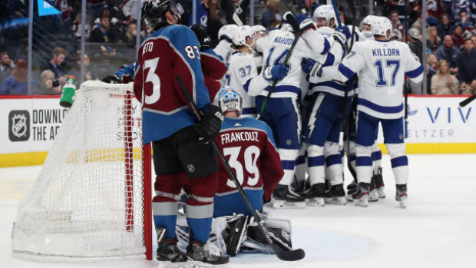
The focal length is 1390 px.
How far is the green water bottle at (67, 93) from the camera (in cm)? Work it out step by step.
Edge pixels: (72, 75), (64, 107)
Actual size ≈ 17.3 cm
Size in the image = √((72 − 64)² + (107 − 75)²) = 33 px
Depth = focal length × actual size ÷ size in the image = 1390 × 17.3 ÷ 33 = 728.7 cm
